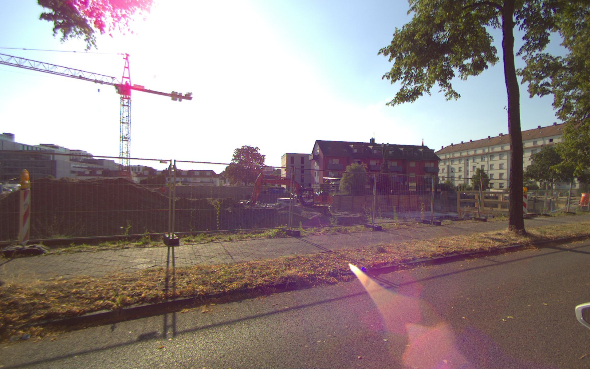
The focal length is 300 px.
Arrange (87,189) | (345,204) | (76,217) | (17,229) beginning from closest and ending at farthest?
(17,229) < (76,217) < (87,189) < (345,204)

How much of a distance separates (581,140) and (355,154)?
59.1m

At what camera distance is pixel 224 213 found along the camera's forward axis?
1845cm

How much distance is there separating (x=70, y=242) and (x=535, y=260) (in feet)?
33.5

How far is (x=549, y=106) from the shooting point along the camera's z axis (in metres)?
19.0

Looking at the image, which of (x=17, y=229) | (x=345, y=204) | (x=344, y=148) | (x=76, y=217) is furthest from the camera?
(x=344, y=148)

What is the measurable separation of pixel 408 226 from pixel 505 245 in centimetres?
329

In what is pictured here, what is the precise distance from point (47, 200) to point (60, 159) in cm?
882

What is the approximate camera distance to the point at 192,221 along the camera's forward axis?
16.7 metres

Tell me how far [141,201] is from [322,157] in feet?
201

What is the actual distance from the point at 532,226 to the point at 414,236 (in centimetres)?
578

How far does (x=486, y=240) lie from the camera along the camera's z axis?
27.7 ft

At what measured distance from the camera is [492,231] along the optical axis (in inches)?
388

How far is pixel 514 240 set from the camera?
8.72 m

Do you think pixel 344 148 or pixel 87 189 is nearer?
pixel 87 189

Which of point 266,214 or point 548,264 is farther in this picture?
point 266,214

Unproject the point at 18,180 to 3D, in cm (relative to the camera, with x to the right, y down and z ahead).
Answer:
(-551, -13, 599)

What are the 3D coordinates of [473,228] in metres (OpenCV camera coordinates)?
(6.29, 1.43, 10.81)

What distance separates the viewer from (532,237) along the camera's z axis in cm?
922

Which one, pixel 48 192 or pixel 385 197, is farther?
pixel 385 197

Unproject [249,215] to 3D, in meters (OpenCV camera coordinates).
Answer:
(-3.43, 1.94, 21.63)

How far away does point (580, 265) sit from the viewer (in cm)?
620

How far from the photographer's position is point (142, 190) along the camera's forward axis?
1652cm
